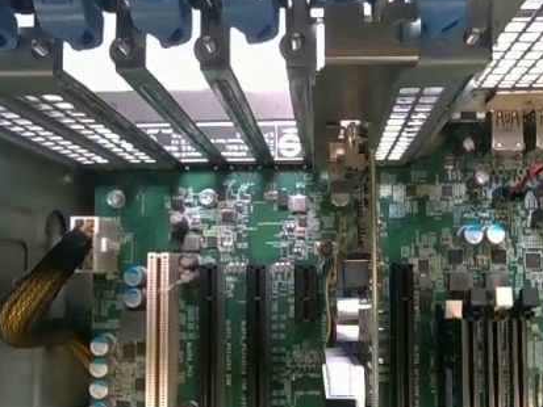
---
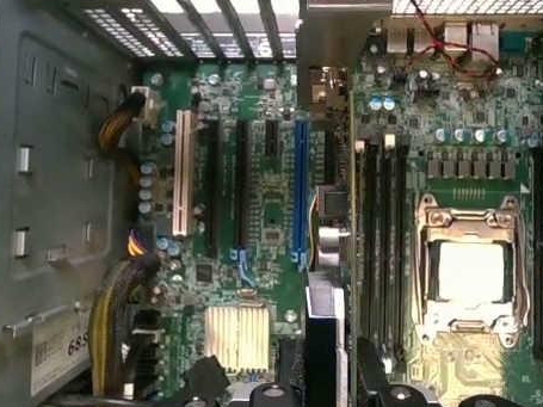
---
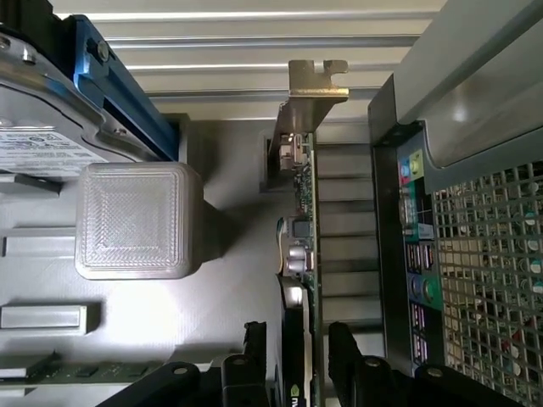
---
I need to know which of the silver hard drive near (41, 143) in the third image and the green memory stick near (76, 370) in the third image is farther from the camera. The green memory stick is the farther one.
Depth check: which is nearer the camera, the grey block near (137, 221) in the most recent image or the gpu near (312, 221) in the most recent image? The grey block, I think.
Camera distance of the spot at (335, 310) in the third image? 9 in or so.
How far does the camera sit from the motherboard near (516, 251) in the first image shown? Somewhere near 9 in.
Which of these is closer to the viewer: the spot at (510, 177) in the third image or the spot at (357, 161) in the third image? It looks like the spot at (510, 177) in the third image is nearer.
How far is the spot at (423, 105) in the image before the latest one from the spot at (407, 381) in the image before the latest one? About 7 in.
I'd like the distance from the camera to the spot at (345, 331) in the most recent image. 5 in, roughly.
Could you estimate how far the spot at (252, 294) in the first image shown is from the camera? Somewhere near 9 in.
